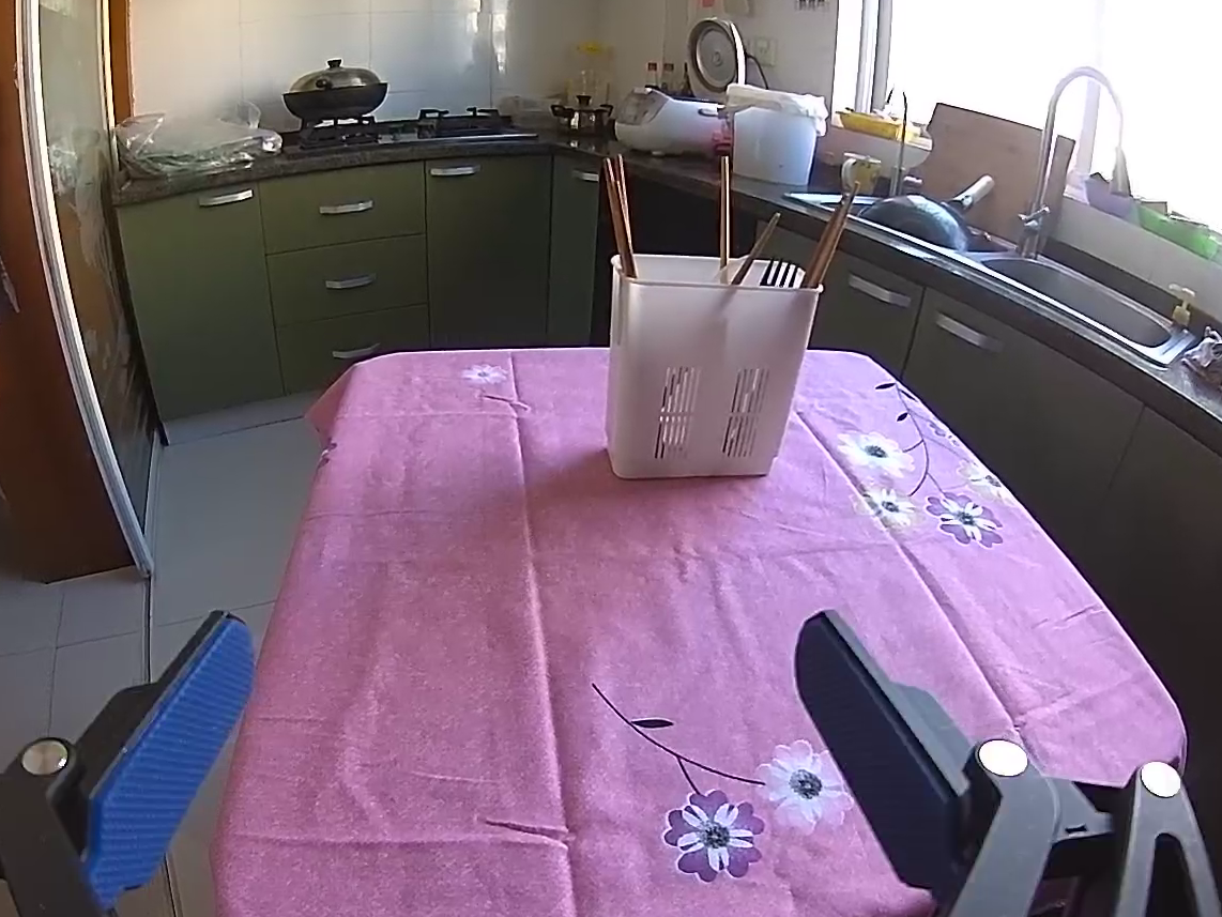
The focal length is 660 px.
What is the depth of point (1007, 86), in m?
1.104
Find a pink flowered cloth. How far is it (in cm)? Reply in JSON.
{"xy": [532, 772], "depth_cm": 28.7}
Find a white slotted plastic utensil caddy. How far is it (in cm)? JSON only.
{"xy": [704, 361], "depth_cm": 44.0}
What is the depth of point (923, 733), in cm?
7.1
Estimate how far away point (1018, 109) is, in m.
1.101
